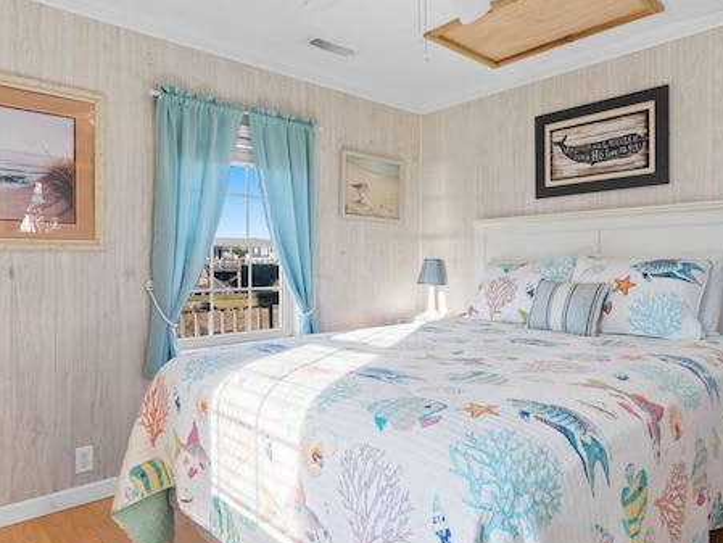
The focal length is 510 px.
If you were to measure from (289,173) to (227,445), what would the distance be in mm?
2021

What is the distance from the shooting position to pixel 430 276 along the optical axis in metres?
3.80

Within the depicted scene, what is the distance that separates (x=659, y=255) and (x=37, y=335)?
124 inches

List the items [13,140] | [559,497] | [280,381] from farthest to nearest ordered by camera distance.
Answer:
[13,140], [280,381], [559,497]

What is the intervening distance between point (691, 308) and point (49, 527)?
9.96 feet

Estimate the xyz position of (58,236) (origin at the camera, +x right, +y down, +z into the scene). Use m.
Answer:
(-1.43, -0.17, 2.55)

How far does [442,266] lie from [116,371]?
2.22 meters

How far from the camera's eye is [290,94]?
3375 mm

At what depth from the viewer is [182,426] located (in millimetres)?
1866

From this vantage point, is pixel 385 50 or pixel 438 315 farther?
pixel 438 315

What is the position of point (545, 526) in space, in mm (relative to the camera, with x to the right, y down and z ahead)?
(359, 495, 985)

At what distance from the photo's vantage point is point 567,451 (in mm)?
1108

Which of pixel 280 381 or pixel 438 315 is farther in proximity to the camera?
pixel 438 315

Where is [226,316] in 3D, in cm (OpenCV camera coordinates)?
(-83, 28, 325)

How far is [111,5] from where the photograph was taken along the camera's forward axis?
8.62 feet

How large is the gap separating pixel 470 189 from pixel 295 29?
1664mm

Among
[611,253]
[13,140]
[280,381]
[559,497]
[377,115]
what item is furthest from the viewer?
[377,115]

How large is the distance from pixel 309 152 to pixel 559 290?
1.81 metres

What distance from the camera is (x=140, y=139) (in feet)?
9.17

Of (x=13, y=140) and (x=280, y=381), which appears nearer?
(x=280, y=381)

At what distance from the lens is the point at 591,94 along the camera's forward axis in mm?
3059

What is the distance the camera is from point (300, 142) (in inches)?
132

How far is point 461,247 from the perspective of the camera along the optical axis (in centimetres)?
387
